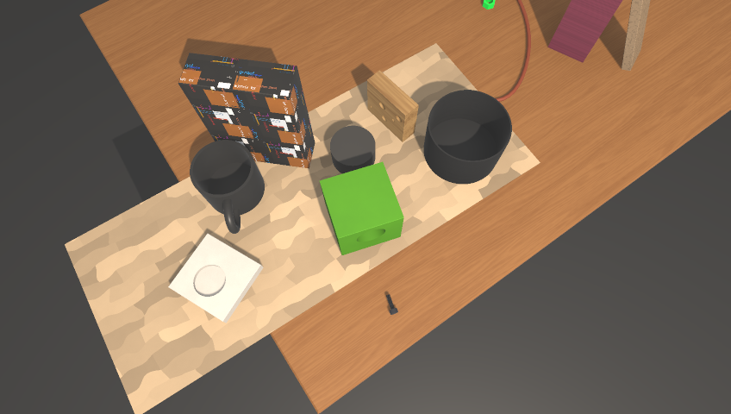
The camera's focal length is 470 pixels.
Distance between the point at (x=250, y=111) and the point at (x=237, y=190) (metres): 0.091
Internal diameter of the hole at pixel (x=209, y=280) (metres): 0.037
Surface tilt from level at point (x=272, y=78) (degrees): 0
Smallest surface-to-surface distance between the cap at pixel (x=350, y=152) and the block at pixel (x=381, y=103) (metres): 0.033
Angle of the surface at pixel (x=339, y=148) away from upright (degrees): 90
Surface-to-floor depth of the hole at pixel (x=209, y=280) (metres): 0.005
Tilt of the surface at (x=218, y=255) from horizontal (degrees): 0
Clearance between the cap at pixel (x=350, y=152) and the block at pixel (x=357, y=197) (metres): 0.023
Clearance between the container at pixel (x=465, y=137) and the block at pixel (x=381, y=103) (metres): 0.016
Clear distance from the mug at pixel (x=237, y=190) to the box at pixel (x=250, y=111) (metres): 0.005
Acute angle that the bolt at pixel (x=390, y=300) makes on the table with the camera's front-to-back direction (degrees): 16
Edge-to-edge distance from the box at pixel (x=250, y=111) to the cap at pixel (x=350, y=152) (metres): 0.025
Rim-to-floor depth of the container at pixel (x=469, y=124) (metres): 0.060
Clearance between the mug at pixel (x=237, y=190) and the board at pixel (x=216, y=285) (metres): 0.017
